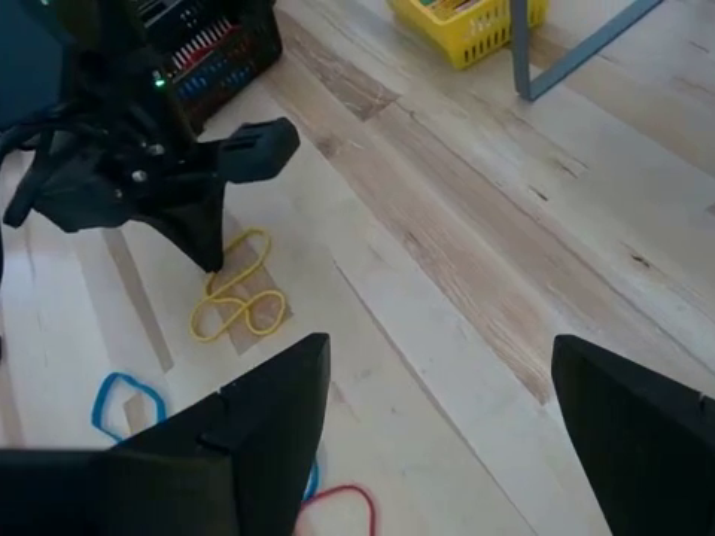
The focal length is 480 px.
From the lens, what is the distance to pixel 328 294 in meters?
0.34

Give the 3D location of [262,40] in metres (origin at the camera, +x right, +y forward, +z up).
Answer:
(-0.087, 0.459, 0.212)

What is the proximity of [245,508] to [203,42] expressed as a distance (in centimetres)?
54.8

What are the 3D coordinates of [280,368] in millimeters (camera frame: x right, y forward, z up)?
(-13, 85, -17)

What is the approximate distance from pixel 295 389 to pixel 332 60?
0.44 meters

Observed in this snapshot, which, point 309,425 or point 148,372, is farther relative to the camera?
point 148,372

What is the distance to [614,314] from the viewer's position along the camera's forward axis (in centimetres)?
26.4

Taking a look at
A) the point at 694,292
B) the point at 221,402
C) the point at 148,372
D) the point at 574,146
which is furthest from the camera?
the point at 148,372

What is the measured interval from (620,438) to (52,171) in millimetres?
289

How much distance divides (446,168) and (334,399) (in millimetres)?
182

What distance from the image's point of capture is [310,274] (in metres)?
0.35

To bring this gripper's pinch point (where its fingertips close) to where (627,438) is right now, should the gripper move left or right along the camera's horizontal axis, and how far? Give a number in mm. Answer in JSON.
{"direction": "right", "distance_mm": 24}

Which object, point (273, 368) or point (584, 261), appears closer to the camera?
point (273, 368)

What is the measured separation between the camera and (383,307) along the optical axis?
0.32m

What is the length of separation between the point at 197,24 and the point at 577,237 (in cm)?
44.7

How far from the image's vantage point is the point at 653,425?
67mm

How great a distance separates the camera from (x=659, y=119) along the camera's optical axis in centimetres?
31.3

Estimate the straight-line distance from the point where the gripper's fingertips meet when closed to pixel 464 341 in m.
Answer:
0.19

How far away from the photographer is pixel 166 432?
64 millimetres

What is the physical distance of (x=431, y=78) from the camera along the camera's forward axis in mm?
405

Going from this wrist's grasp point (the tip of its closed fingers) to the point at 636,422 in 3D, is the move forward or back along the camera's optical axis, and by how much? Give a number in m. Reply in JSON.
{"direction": "back", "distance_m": 0.037}

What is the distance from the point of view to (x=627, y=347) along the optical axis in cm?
25.3

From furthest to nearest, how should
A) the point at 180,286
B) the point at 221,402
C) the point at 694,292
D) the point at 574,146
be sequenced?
the point at 180,286 → the point at 574,146 → the point at 694,292 → the point at 221,402

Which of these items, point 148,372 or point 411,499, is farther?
point 148,372

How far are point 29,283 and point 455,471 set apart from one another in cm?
39.9

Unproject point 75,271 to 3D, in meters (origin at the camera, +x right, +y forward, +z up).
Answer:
(-0.240, 0.432, -0.003)

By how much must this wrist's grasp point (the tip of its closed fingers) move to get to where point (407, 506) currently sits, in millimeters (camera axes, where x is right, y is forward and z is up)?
(7, 146, -108)
